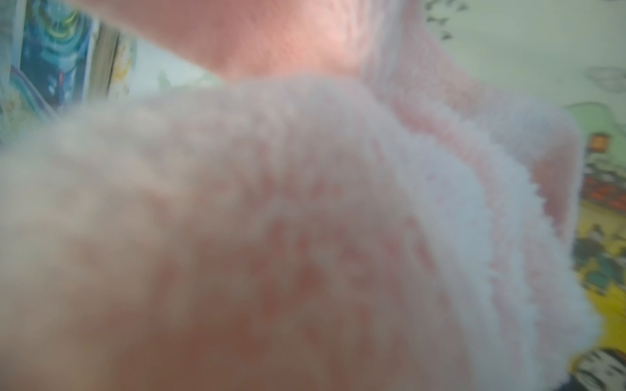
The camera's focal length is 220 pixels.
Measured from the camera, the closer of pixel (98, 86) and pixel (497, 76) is pixel (497, 76).
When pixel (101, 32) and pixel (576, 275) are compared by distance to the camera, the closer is pixel (576, 275).
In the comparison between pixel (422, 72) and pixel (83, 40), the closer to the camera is pixel (422, 72).
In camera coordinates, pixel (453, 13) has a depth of 89 mm.
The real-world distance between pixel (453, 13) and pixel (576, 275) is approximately 103 mm.
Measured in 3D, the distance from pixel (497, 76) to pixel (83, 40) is 299 mm.
